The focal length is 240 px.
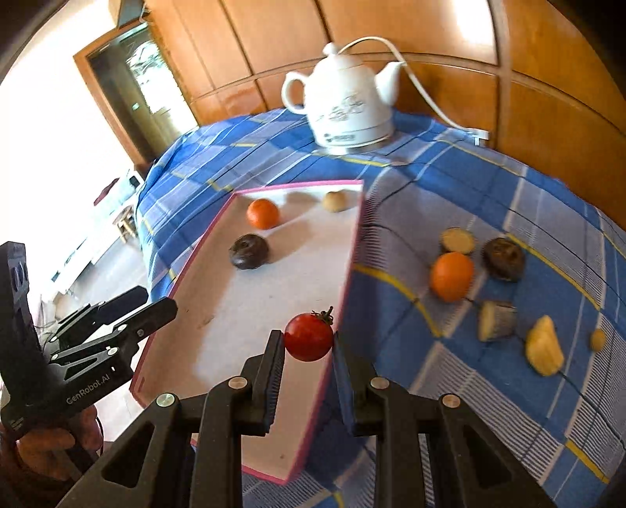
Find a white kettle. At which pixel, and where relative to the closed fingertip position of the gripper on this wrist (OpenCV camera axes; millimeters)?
[348,102], offset (60, -295, 163)

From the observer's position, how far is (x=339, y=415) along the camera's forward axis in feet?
0.503

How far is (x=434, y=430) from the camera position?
2.39 inches

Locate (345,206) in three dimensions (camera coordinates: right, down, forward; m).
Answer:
(0.043, -0.077, 0.270)

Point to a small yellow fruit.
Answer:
(598, 339)

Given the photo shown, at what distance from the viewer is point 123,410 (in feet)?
2.604

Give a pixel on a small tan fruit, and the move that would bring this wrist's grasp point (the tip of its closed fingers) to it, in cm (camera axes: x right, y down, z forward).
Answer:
[335,201], offset (3.0, -11.8, 13.5)

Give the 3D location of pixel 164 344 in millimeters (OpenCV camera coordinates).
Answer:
(-161, 80, 227)

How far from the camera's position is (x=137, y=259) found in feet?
4.811

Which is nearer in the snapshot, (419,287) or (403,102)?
(419,287)

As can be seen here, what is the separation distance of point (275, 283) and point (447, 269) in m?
0.161

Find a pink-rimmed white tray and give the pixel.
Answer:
(349, 249)

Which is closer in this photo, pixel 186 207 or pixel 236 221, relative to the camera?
pixel 236 221

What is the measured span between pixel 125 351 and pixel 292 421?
0.419ft

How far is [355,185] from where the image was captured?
0.862 feet

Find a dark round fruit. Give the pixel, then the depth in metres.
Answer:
(249, 251), 0.246 metres

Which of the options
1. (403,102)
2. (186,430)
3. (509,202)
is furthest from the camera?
(403,102)

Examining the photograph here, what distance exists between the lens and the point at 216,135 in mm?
700

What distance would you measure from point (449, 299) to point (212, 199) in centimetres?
37.0

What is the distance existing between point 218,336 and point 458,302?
0.228m

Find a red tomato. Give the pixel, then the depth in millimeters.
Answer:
[308, 336], 116 millimeters

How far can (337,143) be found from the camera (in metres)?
0.361

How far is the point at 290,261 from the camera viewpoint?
25.4 centimetres
